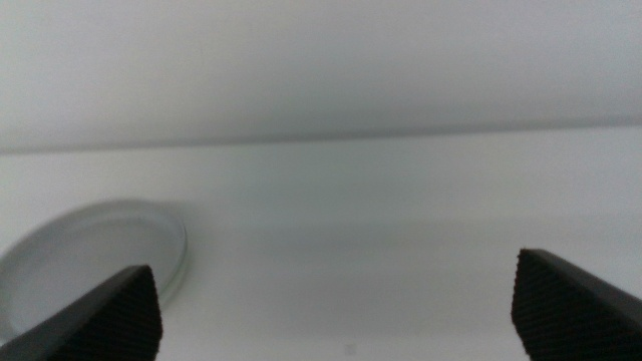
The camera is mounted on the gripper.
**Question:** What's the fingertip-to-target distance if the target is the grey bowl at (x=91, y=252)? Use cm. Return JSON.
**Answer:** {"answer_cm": 42.2}

